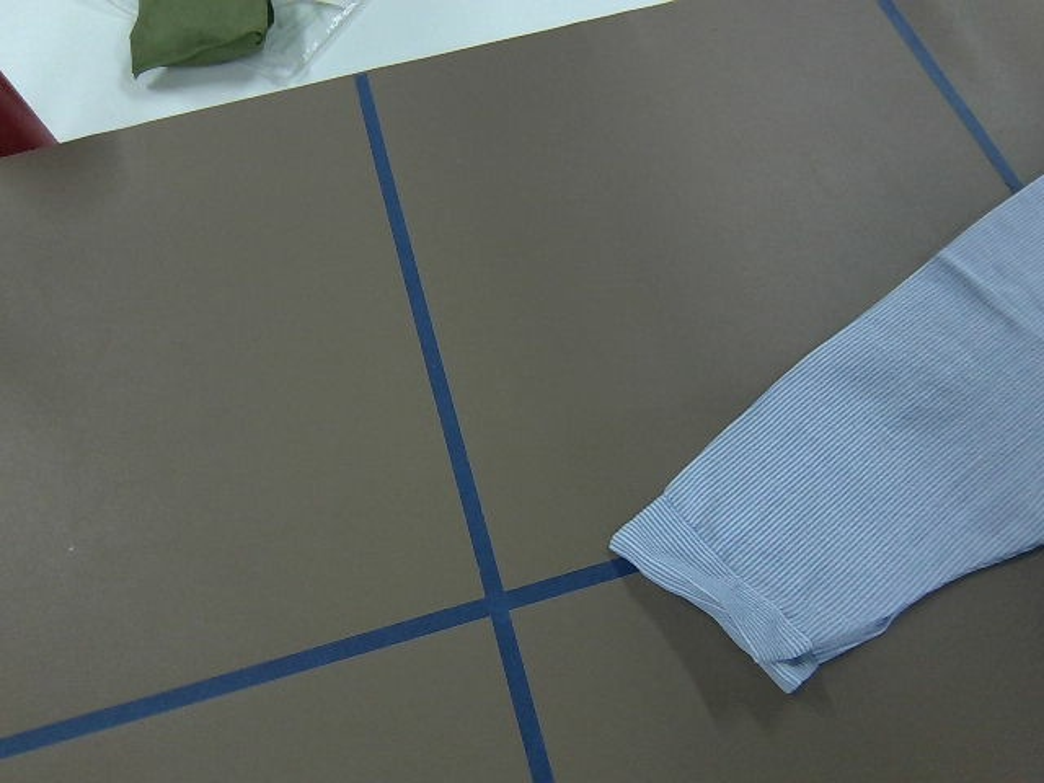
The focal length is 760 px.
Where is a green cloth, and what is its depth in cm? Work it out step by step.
Pixel: (175, 31)
Edge pixels: (131, 38), (263, 38)
Size in the image = 263 - 131 = 132 px
True size ≈ 11.2 cm
Distance = focal length × true size / size in the image = 760 × 11.2 / 132 = 64.5 cm
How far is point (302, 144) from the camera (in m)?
0.537
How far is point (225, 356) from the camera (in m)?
0.469
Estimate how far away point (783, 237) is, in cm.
49.2
